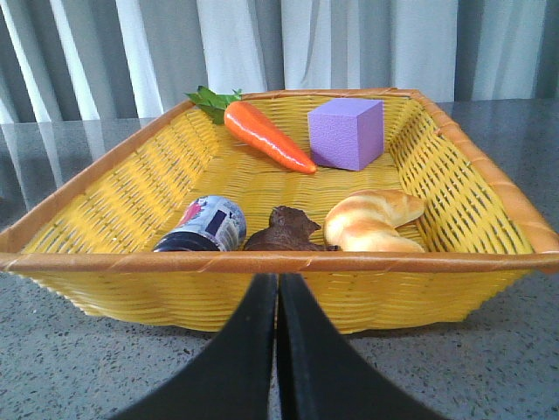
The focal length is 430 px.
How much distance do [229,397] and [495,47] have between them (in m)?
0.75

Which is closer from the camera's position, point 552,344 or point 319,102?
point 552,344

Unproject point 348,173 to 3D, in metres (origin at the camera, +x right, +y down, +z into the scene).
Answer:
(0.077, -0.028, 0.455)

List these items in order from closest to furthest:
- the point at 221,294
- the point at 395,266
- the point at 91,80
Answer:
1. the point at 395,266
2. the point at 221,294
3. the point at 91,80

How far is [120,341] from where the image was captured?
272 millimetres

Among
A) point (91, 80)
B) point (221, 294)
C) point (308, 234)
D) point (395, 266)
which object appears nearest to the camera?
point (395, 266)

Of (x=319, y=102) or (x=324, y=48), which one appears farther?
(x=324, y=48)

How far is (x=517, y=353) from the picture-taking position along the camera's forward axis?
0.790 feet

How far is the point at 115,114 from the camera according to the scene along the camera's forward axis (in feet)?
2.62

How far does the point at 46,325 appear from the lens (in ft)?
0.95

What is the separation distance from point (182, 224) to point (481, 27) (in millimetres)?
613

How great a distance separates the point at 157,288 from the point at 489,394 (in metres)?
0.18

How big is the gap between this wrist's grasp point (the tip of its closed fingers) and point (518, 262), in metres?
0.12

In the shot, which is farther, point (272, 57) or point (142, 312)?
point (272, 57)

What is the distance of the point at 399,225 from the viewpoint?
0.33m

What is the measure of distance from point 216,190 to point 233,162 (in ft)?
0.24

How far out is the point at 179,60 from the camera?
746mm

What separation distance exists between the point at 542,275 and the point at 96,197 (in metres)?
0.32

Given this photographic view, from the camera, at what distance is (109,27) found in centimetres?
72.4

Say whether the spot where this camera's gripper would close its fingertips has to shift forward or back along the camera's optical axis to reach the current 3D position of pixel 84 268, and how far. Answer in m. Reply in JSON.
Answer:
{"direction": "forward", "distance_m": 0.091}

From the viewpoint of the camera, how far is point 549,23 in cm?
66.7

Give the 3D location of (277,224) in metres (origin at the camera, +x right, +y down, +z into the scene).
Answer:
(0.001, 0.017, 0.306)

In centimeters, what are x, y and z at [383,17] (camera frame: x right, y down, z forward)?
(17.2, -29.1, 69.4)

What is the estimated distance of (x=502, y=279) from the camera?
207 millimetres

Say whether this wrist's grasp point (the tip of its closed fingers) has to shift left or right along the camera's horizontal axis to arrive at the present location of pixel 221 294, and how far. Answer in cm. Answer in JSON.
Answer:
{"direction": "left", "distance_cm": 3.2}

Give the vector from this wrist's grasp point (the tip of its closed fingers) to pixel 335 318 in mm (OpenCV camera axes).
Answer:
(30, 34, 123)

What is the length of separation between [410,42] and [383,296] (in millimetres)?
564
